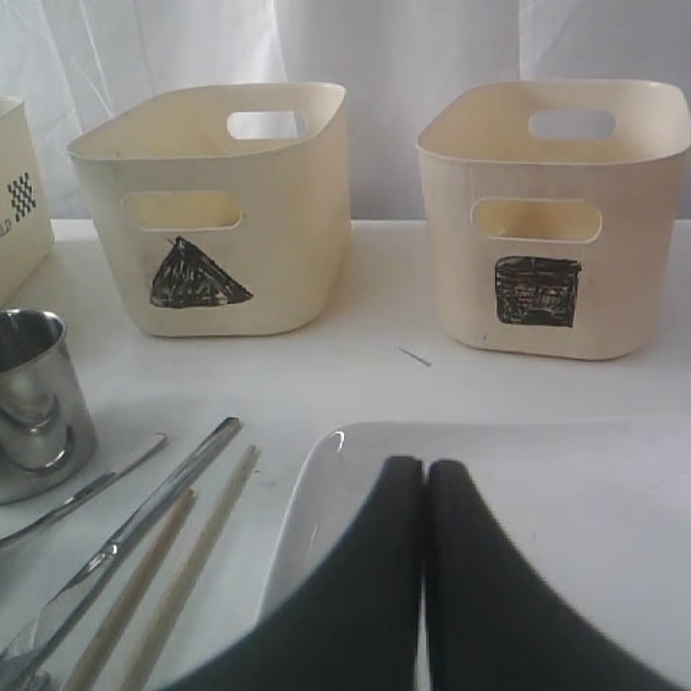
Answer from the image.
TCP lateral offset to the white plate seen at (613, 534): Right by 10.1 centimeters
Hand cam up/down from the gripper's centerline for the white plate seen at (613, 534): Down
the white plate seen at (613, 534) ahead of fingertips along the gripper's axis: 20.3 centimeters
